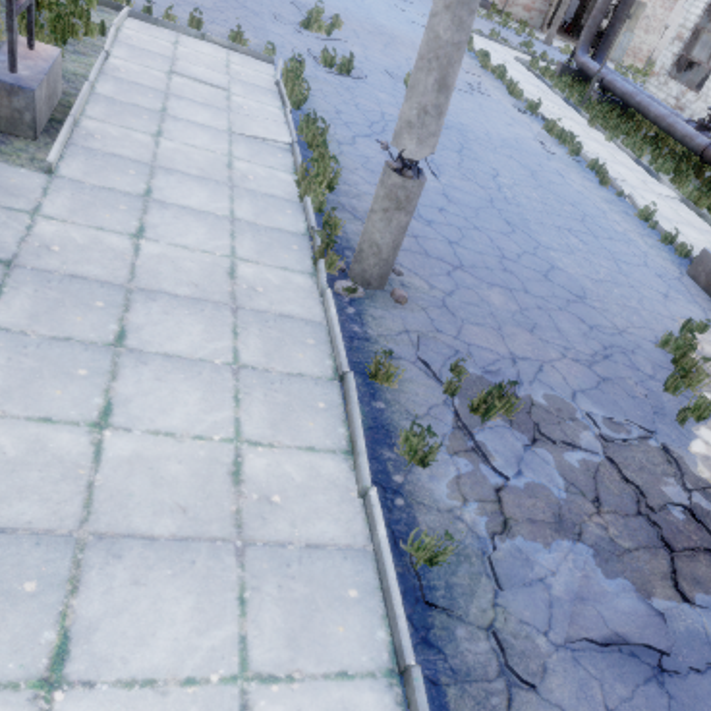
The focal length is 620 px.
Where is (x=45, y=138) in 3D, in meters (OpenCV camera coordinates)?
(-3.77, -2.59, 8.30)

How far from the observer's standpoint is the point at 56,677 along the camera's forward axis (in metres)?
3.22

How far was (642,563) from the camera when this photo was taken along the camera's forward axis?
532 cm

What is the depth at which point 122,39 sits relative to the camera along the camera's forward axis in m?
12.5

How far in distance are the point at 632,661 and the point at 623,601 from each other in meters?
0.48

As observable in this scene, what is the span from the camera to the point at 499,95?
2146 centimetres

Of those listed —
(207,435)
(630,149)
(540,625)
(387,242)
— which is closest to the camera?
(540,625)

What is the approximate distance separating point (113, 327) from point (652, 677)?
5.36m

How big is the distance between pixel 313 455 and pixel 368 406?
0.96m

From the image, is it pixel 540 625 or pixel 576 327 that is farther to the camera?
pixel 576 327

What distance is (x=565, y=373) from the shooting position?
7.73 m

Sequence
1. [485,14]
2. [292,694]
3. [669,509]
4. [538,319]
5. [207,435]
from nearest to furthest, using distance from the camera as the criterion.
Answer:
[292,694], [207,435], [669,509], [538,319], [485,14]

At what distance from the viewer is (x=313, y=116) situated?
1272cm

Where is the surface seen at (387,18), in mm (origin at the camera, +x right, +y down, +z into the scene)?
(1377, -12841, 26051)

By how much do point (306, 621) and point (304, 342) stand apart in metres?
3.18

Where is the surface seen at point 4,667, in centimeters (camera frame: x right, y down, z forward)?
(-185, 166, 319)

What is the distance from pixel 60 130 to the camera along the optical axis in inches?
327

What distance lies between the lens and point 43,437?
14.8 ft

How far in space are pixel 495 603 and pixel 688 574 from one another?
220 cm

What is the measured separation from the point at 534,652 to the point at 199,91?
10720 millimetres

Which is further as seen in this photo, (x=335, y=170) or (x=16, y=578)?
(x=335, y=170)

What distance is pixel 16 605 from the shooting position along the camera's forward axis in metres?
3.48

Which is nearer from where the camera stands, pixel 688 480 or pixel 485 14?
pixel 688 480
